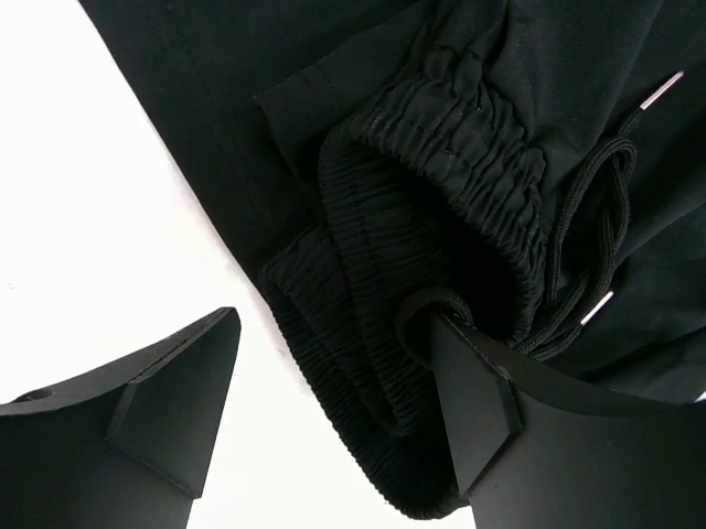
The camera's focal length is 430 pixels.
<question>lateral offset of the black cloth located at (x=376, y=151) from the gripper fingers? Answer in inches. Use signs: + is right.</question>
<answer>+0.6</answer>
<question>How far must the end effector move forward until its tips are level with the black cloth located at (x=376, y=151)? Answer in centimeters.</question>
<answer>3.5</answer>
